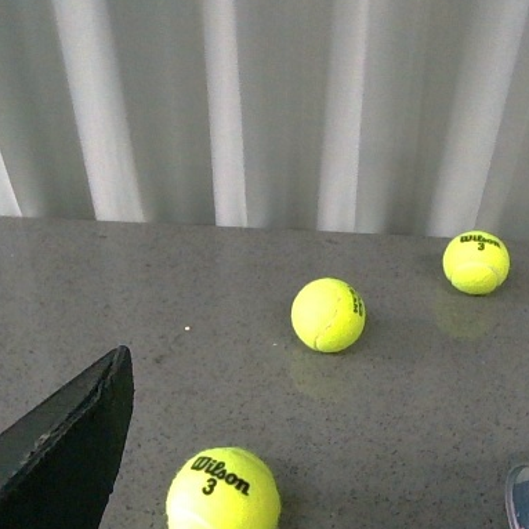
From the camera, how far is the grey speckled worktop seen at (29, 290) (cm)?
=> 56.7 cm.
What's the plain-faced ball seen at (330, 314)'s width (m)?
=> 0.067 m.
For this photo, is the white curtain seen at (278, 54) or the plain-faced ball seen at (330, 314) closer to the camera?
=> The plain-faced ball.
